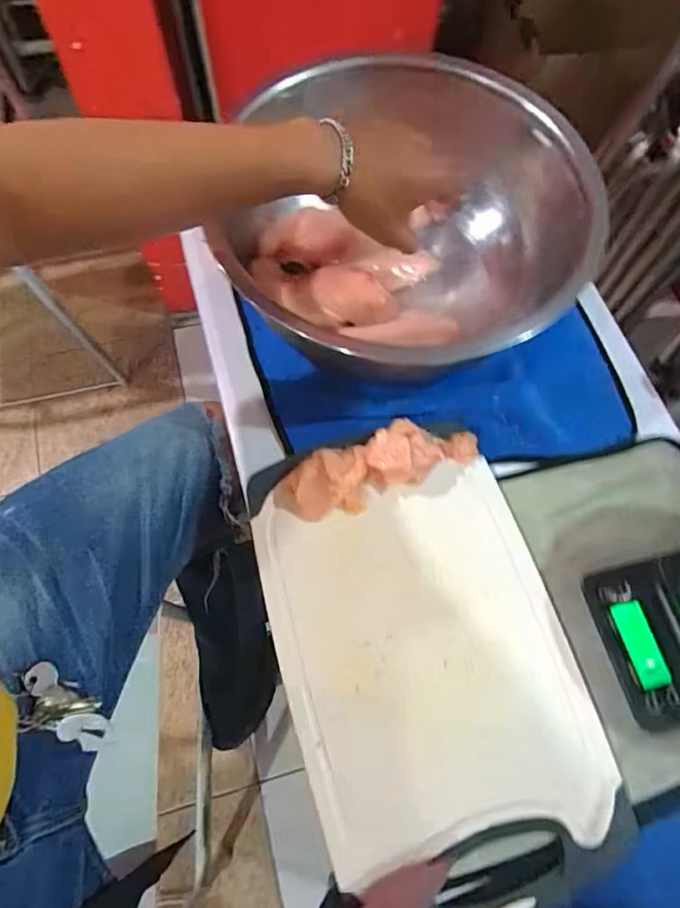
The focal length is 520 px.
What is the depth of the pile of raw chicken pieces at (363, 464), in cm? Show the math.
Endpoints: (275, 505), (467, 432)
True size ~ 18.8 cm
Size in pixels = sqrt((467 - 275)**2 + (505 - 432)**2) = 205 px
Depth = focal length * true size / size in pixels = 520 * 18.8 / 205 = 47.7 cm
